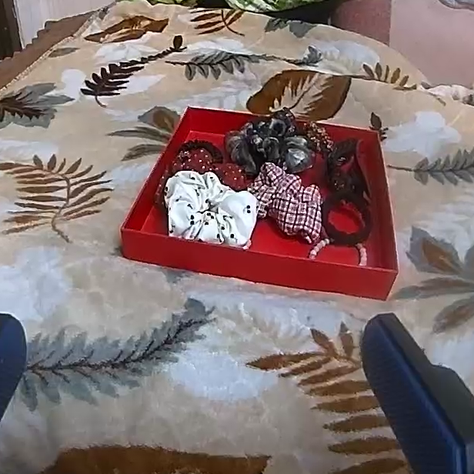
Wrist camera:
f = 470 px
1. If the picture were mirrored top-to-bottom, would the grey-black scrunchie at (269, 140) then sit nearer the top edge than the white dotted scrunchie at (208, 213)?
no
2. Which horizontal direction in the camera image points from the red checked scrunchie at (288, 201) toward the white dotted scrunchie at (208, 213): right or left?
left
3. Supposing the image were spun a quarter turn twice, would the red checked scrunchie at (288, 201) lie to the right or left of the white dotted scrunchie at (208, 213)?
left
